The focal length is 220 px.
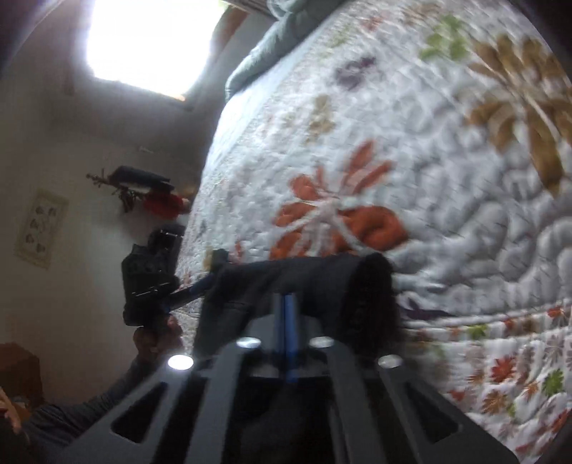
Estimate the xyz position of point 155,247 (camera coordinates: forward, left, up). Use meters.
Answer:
(2.006, 1.369, -0.053)

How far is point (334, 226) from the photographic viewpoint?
179 millimetres

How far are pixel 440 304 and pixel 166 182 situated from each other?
8.220 feet

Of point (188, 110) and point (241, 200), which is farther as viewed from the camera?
point (188, 110)

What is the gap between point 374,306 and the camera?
4.82 inches

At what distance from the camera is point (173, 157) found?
8.421 ft

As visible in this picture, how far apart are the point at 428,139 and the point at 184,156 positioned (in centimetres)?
308.0

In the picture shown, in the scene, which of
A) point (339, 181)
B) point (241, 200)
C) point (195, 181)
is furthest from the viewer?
point (195, 181)

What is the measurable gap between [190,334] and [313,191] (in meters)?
0.462

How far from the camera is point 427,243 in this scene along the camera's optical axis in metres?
0.112

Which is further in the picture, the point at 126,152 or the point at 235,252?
the point at 126,152

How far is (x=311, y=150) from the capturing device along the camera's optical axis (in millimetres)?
224

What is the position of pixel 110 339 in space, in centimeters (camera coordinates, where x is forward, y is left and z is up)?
(166.3, 195.3, -109.1)

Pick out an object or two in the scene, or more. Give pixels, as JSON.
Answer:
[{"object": "soft black pants", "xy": [304, 285]}]

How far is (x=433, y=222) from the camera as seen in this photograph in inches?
4.26

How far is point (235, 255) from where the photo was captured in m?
0.306

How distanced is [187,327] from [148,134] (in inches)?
107.85

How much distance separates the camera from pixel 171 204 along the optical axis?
229.3cm
